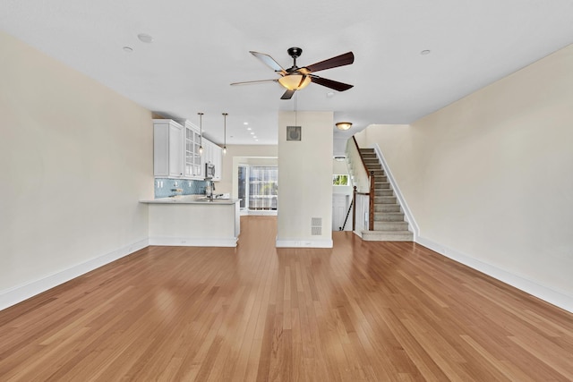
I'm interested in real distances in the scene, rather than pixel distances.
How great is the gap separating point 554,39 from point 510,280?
282cm

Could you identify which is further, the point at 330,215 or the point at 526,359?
the point at 330,215

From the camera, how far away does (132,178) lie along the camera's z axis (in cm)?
465

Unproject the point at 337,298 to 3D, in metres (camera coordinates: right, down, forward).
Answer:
(0.57, 1.21, 2.86)

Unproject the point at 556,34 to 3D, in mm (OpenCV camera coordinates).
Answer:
(2670, -1550, 2502)

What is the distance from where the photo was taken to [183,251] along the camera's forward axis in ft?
15.7

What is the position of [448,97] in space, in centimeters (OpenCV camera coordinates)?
(275, -158, 430)

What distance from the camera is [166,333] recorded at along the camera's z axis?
214cm

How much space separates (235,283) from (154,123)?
153 inches

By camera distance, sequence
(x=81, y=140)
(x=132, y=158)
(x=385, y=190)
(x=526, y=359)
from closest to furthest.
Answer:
(x=526, y=359), (x=81, y=140), (x=132, y=158), (x=385, y=190)

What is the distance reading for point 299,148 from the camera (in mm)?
5184

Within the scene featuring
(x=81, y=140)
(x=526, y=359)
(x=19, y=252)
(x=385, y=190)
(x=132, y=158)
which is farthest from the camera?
(x=385, y=190)

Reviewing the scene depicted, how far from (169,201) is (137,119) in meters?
1.66

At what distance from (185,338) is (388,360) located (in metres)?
1.58

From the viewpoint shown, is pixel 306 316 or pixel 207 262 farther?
pixel 207 262

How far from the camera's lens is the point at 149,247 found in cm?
508

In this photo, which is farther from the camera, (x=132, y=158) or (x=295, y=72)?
(x=132, y=158)

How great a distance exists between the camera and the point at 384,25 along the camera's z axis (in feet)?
7.84

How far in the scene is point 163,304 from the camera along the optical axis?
2656 millimetres

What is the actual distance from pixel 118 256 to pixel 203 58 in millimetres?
3475

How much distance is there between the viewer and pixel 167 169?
5320mm

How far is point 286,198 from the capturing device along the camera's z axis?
17.0ft

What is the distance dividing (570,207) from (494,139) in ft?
4.37
